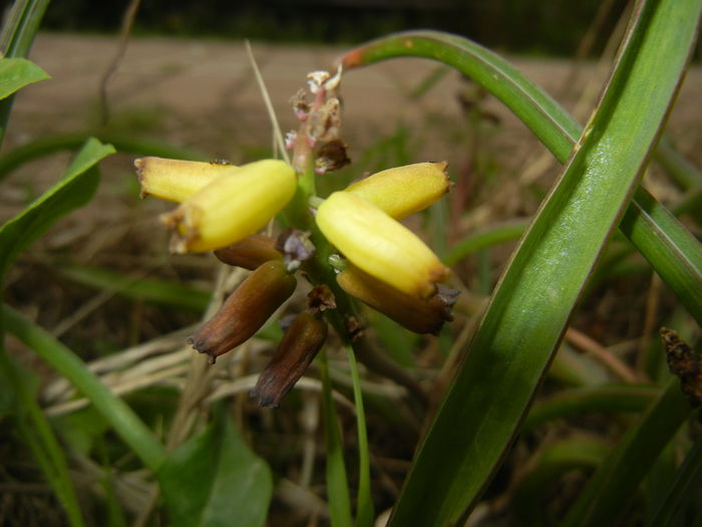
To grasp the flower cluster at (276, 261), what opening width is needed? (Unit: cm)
2.8 cm.
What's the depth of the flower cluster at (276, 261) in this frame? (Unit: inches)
3.7 in.
